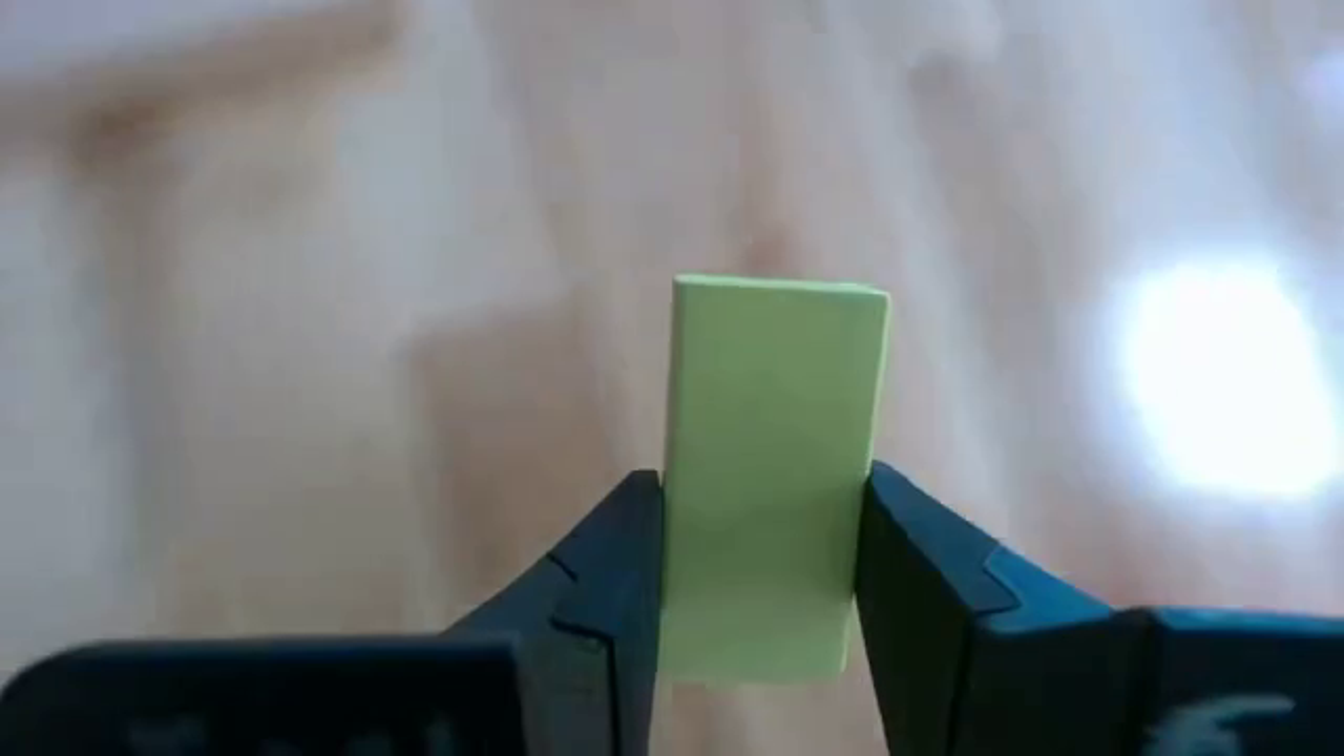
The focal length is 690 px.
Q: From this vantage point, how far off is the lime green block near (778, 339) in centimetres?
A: 9.1 cm
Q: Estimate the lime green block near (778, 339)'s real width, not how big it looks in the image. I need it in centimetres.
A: 2.7 cm
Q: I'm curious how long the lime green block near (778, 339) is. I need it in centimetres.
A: 5.6 cm
